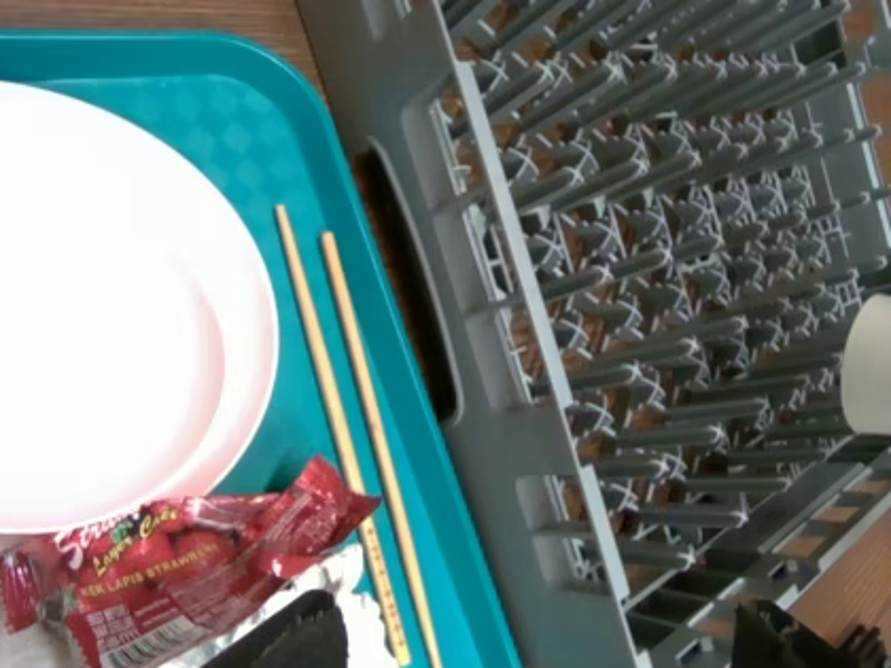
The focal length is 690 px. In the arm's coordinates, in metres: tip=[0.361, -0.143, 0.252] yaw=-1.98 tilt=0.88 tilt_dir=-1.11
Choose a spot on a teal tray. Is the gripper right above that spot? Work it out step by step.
Teal tray: at (202, 88)
Spot straight below the gripper: (183, 542)
Gap right in the picture ≈ -0.007 m (as if seen from straight overhead; perspective puts the point's pixel right of the landing spot)
Gap up in the picture ≈ 0.210 m
Picture right, in the arm's axes = (cos(yaw), sin(yaw)) = (cos(-1.98), sin(-1.98)) = (-0.398, -0.917)
Picture up, in the arm's axes = (-sin(yaw), cos(yaw)) = (0.917, -0.398)
Move = gap right * picture right + gap up * picture up = -0.007 * (-0.398, -0.917) + 0.210 * (0.917, -0.398) = (0.195, -0.077) m
Target = tip + move = (0.361, -0.143) + (0.195, -0.077) = (0.556, -0.220) m
Length of the move = sqrt(0.195^2 + (-0.077)^2) = 0.210 m
Lined up (within 0.02 m)? 0.210 >= 0.02, so no
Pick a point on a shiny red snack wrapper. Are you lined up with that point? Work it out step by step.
Shiny red snack wrapper: at (145, 582)
Spot straight below the gripper: (183, 542)
Gap right in the picture ≈ -0.014 m
Gap up in the picture ≈ -0.014 m
Picture right, in the arm's axes = (cos(yaw), sin(yaw)) = (cos(-1.98), sin(-1.98)) = (-0.398, -0.917)
Picture up, in the arm's axes = (-sin(yaw), cos(yaw)) = (0.917, -0.398)
Move = gap right * picture right + gap up * picture up = -0.014 * (-0.398, -0.917) + (-0.014) * (0.917, -0.398) = (-0.007, 0.018) m
Target = tip + move = (0.361, -0.143) + (-0.007, 0.018) = (0.354, -0.125) m
Length of the move = sqrt((-0.007)^2 + 0.018^2) = 0.019 m
Lined up (within 0.02 m)? 0.019 < 0.02, so yes
